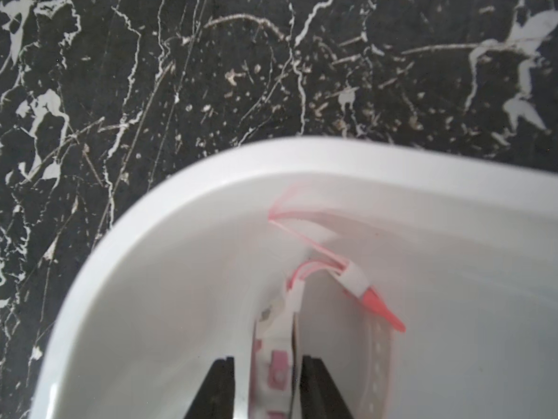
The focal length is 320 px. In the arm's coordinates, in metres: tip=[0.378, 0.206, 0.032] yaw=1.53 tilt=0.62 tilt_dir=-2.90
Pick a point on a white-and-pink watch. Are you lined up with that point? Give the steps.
White-and-pink watch: pixel (274, 373)
Going straight down, the gripper lands at: (286, 376)
Gap right in the picture ≈ -0.001 m
Gap up in the picture ≈ 0.006 m
Picture right, in the arm's axes = (cos(yaw), sin(yaw)) = (cos(1.53), sin(1.53)) = (0.041, 0.999)
Picture up, in the arm's axes = (-sin(yaw), cos(yaw)) = (-0.999, 0.041)
Move = gap right · picture right + gap up · picture up = -0.001 · (0.041, 0.999) + 0.006 · (-0.999, 0.041) = (-0.006, -0.001) m
New position = tip + move = (0.378, 0.206) + (-0.006, -0.001) = (0.372, 0.205) m
Distance to move = √((-0.006)² + (-0.001)²) = 0.006 m
Lined up (within 0.02 m)? 0.006 < 0.02, so yes
